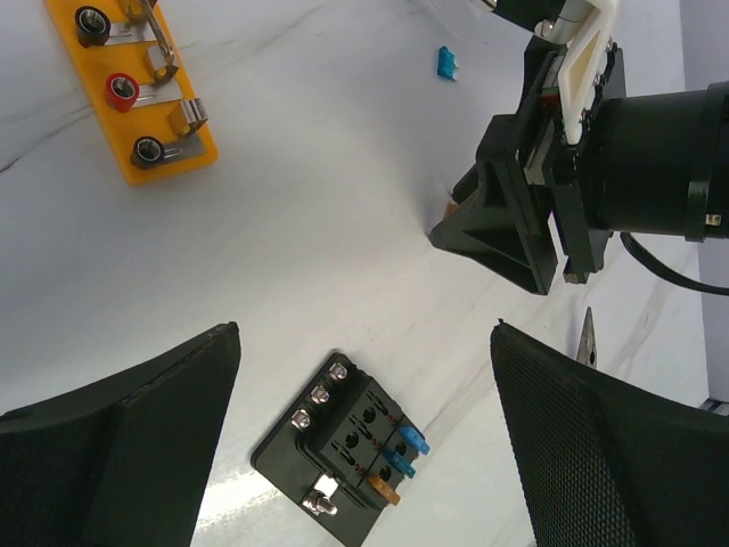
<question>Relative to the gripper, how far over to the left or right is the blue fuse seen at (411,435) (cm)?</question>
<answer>Right 3.0 cm</answer>
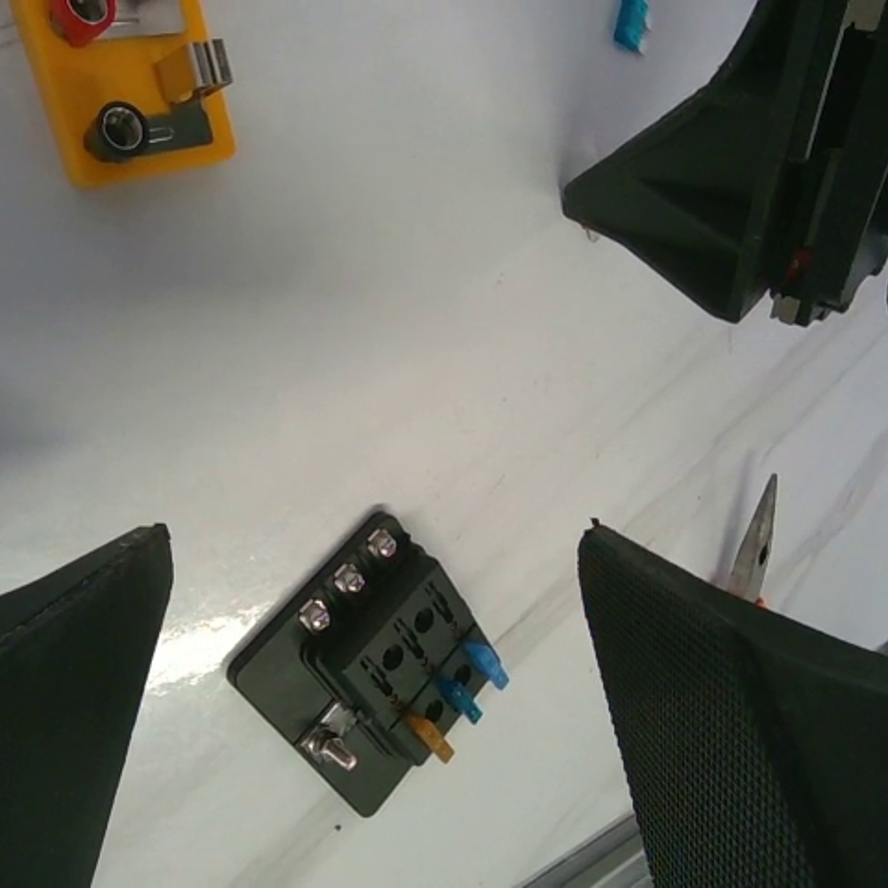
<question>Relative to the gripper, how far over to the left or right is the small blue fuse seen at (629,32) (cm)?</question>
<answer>Right 9.9 cm</answer>
